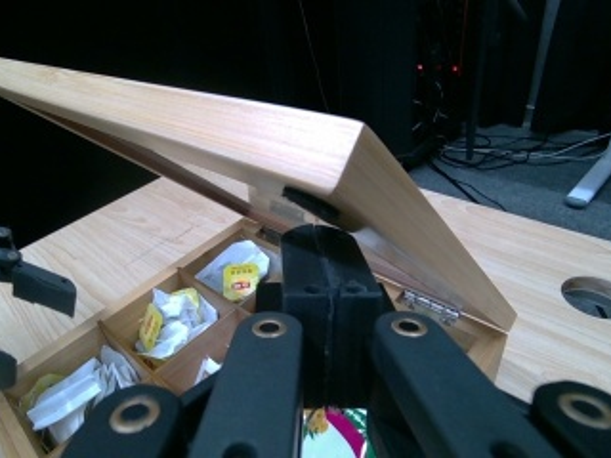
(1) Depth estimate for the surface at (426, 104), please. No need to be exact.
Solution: Looks like 187 cm.
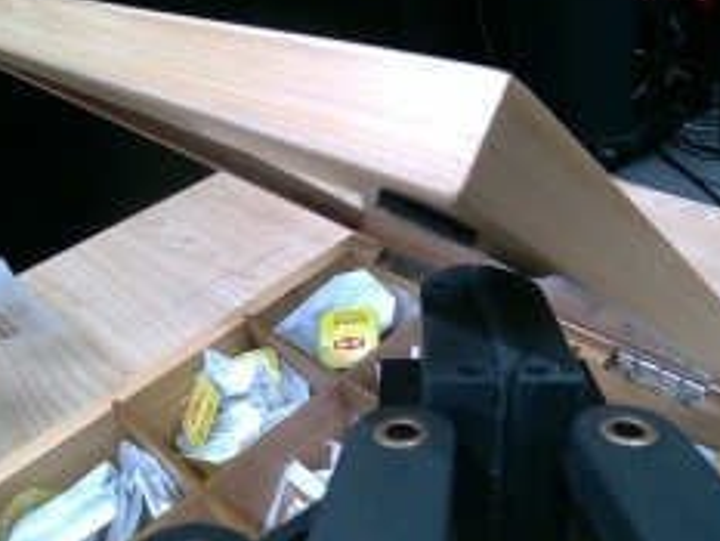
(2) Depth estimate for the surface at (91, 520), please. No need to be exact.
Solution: Looks like 25 cm.
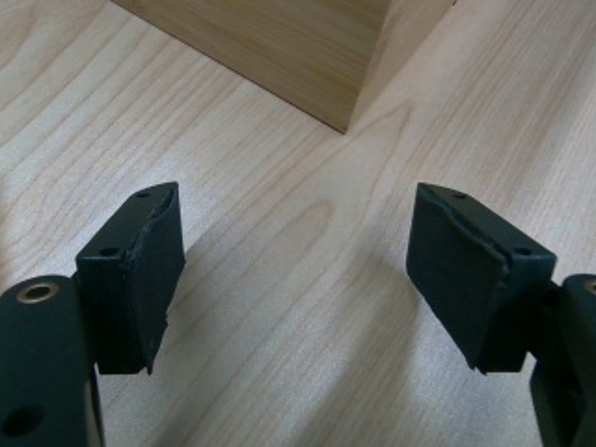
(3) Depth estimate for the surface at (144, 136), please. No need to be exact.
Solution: Looks like 12 cm.
